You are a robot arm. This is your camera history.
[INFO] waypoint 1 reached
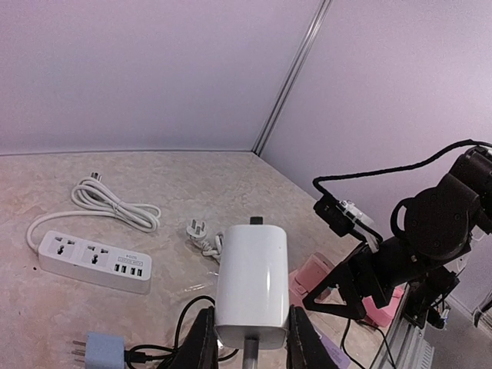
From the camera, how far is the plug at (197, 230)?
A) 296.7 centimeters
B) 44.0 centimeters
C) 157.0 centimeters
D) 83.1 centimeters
B)
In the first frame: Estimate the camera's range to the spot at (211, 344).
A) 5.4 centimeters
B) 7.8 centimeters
B)
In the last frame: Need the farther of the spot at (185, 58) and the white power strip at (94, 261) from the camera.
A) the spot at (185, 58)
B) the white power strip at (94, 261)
A)
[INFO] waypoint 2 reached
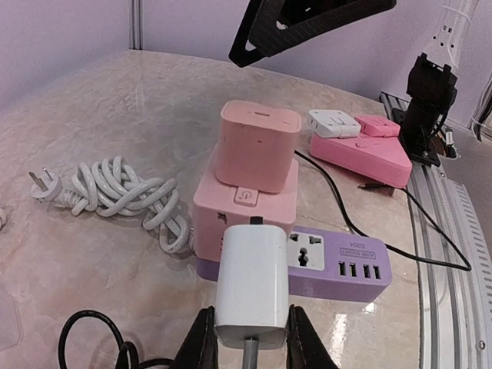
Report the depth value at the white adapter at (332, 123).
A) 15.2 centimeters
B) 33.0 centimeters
B)
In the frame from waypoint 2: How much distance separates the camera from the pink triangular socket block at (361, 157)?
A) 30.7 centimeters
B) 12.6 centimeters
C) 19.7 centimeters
A)
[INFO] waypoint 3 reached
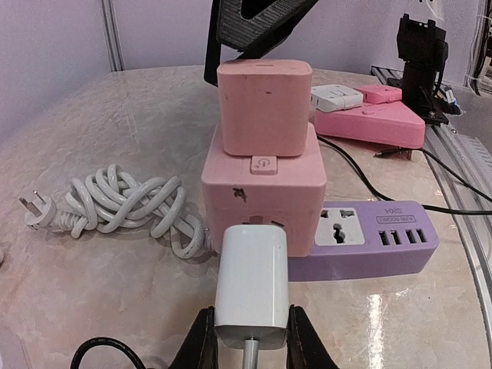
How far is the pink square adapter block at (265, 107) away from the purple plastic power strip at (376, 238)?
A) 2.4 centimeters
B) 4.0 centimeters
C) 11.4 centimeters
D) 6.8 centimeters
C)
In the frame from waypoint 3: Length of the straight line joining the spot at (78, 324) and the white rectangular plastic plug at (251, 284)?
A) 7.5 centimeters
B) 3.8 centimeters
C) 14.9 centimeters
C)
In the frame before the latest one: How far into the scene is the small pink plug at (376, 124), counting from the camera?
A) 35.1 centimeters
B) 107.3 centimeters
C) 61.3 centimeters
A)
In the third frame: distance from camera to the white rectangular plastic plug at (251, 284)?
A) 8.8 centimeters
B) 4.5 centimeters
A)
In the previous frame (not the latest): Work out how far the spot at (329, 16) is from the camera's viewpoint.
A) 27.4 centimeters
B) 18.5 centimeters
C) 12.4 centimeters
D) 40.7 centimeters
C)
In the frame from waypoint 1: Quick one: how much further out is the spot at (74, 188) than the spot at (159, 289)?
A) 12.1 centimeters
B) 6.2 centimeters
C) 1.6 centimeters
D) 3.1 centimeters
B)
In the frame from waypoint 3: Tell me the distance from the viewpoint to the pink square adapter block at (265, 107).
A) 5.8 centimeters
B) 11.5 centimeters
B)
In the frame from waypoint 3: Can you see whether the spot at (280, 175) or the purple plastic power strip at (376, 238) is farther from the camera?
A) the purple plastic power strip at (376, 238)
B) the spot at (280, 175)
A)
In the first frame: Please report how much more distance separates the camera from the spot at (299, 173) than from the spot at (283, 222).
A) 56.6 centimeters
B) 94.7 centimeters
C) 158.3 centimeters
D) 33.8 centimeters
D)
